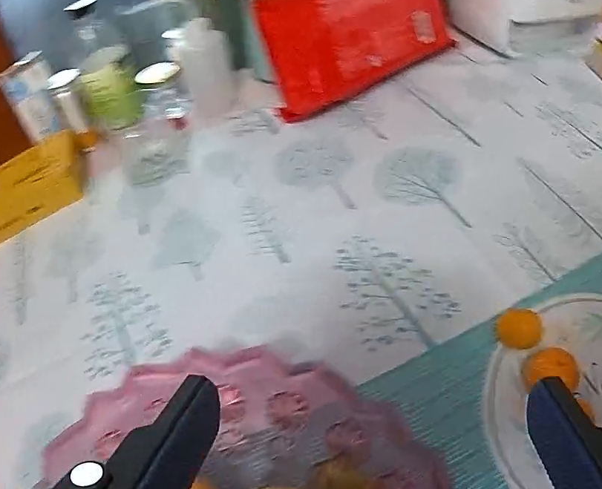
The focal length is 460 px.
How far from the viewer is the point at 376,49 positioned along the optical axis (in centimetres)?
52.8

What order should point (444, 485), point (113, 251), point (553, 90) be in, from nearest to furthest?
point (444, 485) → point (113, 251) → point (553, 90)

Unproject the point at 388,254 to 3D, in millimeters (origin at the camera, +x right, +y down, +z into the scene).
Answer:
(76, 9, 394)

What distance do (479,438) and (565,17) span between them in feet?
1.988

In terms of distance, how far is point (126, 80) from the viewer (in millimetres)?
524

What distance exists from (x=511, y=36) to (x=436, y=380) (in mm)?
511

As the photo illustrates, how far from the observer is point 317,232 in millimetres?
424

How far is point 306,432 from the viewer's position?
0.269 m

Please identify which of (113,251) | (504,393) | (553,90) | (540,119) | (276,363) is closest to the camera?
(276,363)

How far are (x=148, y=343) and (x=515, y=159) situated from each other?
0.412 meters

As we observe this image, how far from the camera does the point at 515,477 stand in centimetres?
25.5

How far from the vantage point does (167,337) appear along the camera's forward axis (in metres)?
0.373

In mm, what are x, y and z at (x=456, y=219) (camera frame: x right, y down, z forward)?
(144, -24, 410)

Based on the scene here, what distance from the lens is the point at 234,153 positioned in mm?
521

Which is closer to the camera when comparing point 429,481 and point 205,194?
point 429,481

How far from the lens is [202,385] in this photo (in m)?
0.112

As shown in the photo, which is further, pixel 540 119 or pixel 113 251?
pixel 540 119

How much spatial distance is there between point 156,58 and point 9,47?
22.9 cm

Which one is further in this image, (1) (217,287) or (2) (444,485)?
(1) (217,287)

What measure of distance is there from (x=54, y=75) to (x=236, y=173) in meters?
0.340

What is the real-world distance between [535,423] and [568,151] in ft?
1.496

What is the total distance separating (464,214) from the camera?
411mm

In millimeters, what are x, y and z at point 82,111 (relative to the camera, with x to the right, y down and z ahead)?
(-297, -177, 547)
